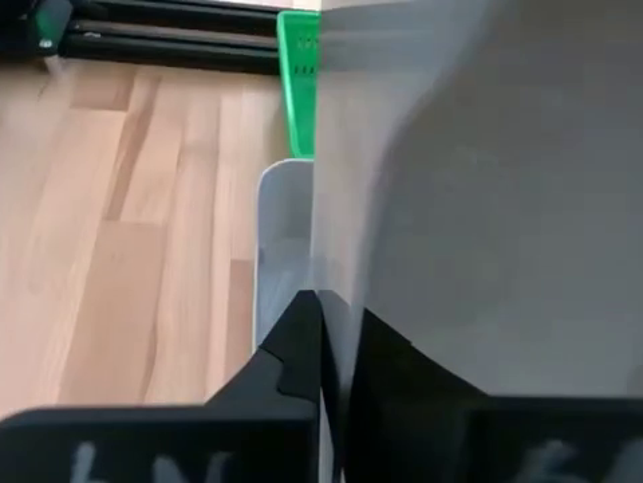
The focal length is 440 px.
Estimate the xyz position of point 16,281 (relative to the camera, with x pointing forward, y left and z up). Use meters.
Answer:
(0.268, 0.202, -0.026)

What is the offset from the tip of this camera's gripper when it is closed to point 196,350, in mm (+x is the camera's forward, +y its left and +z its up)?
(158, 80, -51)

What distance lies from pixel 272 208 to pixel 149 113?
7.04 inches

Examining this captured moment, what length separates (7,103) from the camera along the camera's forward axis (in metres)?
0.338

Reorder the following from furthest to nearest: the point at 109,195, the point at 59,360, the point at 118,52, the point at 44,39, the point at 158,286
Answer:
the point at 118,52
the point at 44,39
the point at 109,195
the point at 158,286
the point at 59,360

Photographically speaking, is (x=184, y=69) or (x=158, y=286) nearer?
(x=158, y=286)

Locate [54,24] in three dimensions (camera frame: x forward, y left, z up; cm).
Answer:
(35.2, 23.1, 18.7)

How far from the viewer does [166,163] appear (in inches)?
13.22

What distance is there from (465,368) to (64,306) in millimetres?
241

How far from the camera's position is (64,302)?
10.51 inches

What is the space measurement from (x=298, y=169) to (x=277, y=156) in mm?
114

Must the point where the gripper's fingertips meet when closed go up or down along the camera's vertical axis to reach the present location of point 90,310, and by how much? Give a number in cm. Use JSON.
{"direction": "down", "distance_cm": 2.6}

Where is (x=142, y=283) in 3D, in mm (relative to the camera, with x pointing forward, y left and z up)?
(283, 121, -29)

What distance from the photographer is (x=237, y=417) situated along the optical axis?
3.4 centimetres

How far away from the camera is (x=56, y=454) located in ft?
0.106

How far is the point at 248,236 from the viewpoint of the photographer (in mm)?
316

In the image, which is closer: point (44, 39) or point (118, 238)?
point (118, 238)

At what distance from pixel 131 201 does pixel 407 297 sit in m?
0.238

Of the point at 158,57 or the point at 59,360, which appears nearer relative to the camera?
the point at 59,360

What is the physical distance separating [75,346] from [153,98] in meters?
0.222

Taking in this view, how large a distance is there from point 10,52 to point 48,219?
0.532ft

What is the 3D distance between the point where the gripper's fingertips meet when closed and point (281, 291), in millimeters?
181

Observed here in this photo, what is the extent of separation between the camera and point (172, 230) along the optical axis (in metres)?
0.307

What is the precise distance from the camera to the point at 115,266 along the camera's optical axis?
285 millimetres

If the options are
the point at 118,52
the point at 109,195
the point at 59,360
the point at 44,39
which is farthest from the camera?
the point at 118,52

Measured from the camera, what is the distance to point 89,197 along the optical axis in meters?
0.308

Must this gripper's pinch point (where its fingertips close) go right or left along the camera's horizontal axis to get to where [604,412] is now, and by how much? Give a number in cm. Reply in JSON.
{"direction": "right", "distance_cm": 2.2}
